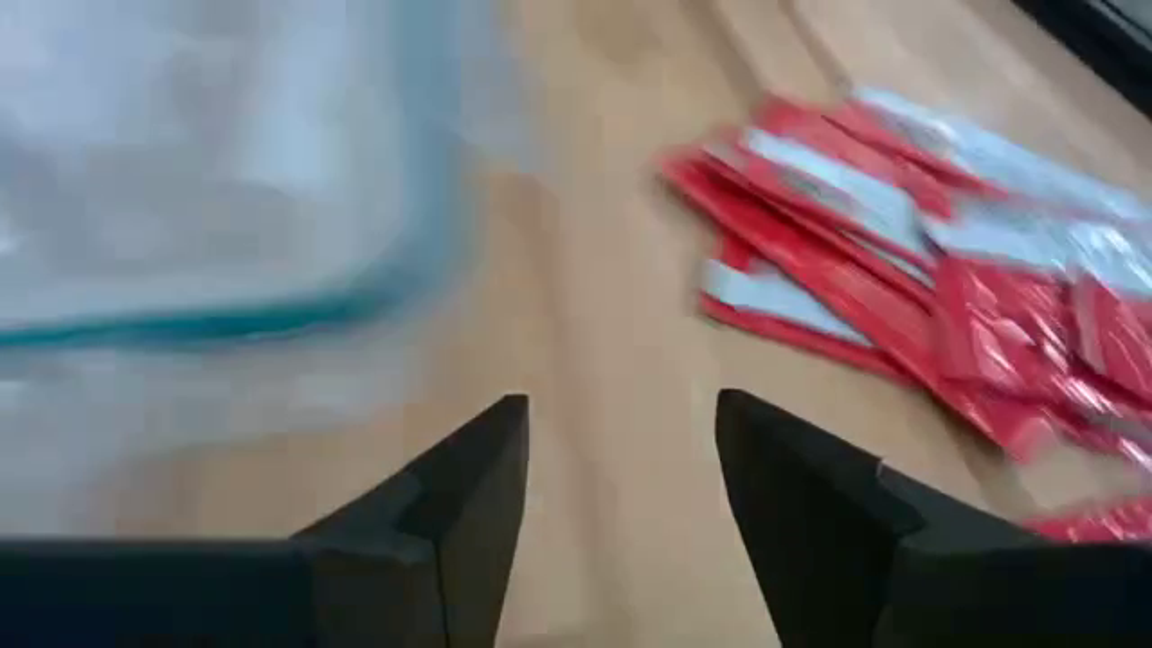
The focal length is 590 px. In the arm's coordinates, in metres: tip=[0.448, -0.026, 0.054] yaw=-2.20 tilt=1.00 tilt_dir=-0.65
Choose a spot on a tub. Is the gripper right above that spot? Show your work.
Tub: pixel (198, 162)
Where the gripper would land: (601, 527)
Offset right in the picture ~ -0.151 m
Offset up in the picture ~ 0.131 m
Picture right, in the arm's axes = (cos(yaw), sin(yaw)) = (cos(-2.20), sin(-2.20)) = (-0.589, -0.808)
Picture up, in the arm's axes = (-sin(yaw), cos(yaw)) = (0.808, -0.589)
Move = offset right * picture right + offset up * picture up = -0.151 * (-0.589, -0.808) + 0.131 * (0.808, -0.589) = (0.195, 0.045) m
New position = tip + move = (0.448, -0.026) + (0.195, 0.045) = (0.643, 0.019) m
Distance to move = sqrt(0.195**2 + 0.045**2) = 0.200 m
Lined up (within 0.02 m)? 0.200 >= 0.02, so no
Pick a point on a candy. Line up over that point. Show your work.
Candy: pixel (900, 234)
Where the gripper would land: (601, 527)
Offset right in the picture ~ 0.112 m
Offset up in the picture ~ 0.105 m
Picture right, in the arm's axes = (cos(yaw), sin(yaw)) = (cos(-2.20), sin(-2.20)) = (-0.589, -0.808)
Picture up, in the arm's axes = (-sin(yaw), cos(yaw)) = (0.808, -0.589)
Move = offset right * picture right + offset up * picture up = 0.112 * (-0.589, -0.808) + 0.105 * (0.808, -0.589) = (0.019, -0.152) m
New position = tip + move = (0.448, -0.026) + (0.019, -0.152) = (0.467, -0.178) m
Distance to move = sqrt(0.019**2 + (-0.152)**2) = 0.153 m
Lined up to begin with (within 0.02 m)? 0.153 >= 0.02, so no
